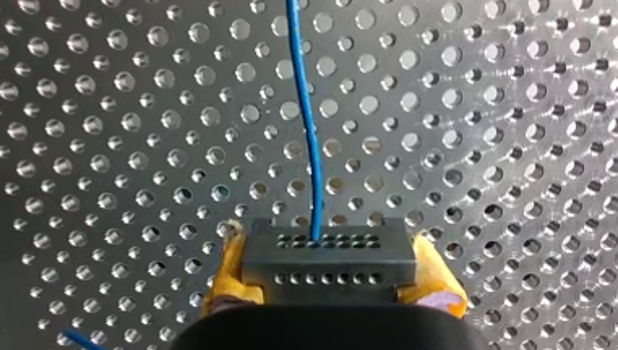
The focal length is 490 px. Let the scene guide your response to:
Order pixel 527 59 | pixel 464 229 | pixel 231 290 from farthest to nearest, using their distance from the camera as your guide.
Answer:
pixel 464 229
pixel 527 59
pixel 231 290

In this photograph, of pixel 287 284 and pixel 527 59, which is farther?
pixel 527 59

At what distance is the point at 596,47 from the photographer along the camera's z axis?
9.07 inches

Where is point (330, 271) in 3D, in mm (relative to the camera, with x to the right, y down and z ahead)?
(5, 23, 116)

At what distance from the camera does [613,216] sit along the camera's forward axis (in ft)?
0.814

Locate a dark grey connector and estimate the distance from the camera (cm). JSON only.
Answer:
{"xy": [328, 255], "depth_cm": 11.8}

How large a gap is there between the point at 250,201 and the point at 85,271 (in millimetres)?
102

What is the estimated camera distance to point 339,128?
245 mm

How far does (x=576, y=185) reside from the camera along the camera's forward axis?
246mm

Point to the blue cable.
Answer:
[302, 101]

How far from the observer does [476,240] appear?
10.03 inches

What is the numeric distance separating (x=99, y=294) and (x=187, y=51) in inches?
5.60

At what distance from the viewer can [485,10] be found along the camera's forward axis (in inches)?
9.04

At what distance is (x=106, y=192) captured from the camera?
25.9cm

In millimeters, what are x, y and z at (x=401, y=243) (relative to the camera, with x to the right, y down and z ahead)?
(23, 17, 121)

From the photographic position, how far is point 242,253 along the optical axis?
12.8 centimetres

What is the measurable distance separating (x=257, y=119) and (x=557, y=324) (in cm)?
19.7

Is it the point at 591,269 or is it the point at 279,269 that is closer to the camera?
the point at 279,269

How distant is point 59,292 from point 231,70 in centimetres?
15.7
